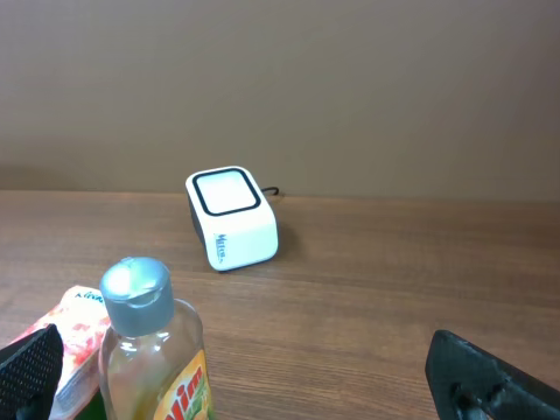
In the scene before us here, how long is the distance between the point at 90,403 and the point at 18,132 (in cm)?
65.6

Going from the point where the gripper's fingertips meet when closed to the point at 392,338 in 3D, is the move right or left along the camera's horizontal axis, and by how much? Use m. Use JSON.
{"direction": "right", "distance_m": 0.110}

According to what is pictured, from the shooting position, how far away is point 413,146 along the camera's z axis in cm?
58.3

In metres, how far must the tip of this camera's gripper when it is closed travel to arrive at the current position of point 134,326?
0.089

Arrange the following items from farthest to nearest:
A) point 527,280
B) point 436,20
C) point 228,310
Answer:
point 436,20 → point 527,280 → point 228,310

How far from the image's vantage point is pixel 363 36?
523 mm

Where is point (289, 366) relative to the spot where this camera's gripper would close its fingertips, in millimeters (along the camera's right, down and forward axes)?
(17, 99, 230)

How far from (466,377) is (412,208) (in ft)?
1.746

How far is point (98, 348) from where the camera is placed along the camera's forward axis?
200 mm

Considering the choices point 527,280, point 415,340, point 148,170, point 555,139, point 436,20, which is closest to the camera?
point 415,340

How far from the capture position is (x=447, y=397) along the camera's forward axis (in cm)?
9.0

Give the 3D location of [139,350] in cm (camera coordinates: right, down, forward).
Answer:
(-6.4, 6.4, 16.7)

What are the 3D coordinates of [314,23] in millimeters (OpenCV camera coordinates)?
(46, -256, 524)

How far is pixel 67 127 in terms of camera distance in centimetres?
64.5

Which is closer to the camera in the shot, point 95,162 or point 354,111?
point 354,111

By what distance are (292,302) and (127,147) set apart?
0.429 metres

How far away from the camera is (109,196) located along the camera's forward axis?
0.670m

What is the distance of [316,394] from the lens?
0.983 feet

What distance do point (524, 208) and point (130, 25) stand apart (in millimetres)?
644

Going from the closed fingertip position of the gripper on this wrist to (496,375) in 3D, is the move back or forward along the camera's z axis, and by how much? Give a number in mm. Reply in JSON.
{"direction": "back", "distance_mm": 20}

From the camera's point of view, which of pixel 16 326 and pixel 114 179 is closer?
pixel 16 326

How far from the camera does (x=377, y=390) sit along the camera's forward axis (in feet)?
0.996

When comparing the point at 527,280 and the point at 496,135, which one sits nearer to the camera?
the point at 527,280

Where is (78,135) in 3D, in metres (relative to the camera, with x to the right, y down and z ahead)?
(-0.363, -0.134, 0.649)

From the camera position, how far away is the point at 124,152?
2.138 ft

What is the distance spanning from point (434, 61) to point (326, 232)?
27.3cm

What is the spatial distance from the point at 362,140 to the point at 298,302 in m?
0.298
